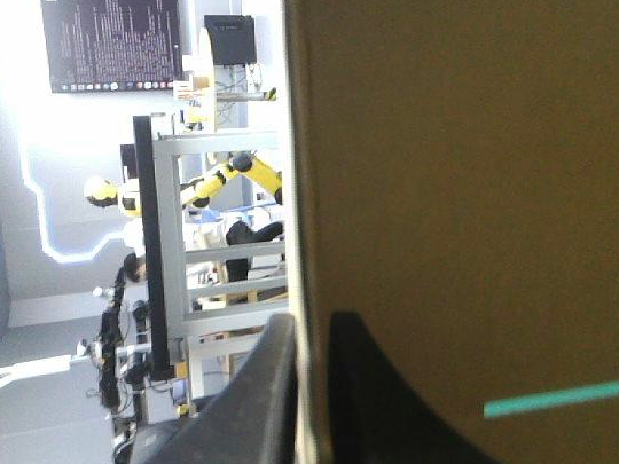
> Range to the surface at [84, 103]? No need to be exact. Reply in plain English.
The surface at [84, 103] has a depth from the camera of 4.5 m.
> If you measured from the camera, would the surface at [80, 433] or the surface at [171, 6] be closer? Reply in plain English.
The nearer to the camera, of the surface at [80, 433] and the surface at [171, 6], is the surface at [80, 433].
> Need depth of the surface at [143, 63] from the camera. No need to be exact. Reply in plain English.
Measured from the camera, the surface at [143, 63] is 4.5 m away.
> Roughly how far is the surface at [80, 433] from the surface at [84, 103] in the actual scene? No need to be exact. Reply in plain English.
The 3D distance between the surface at [80, 433] and the surface at [84, 103] comes to 2.5 m.
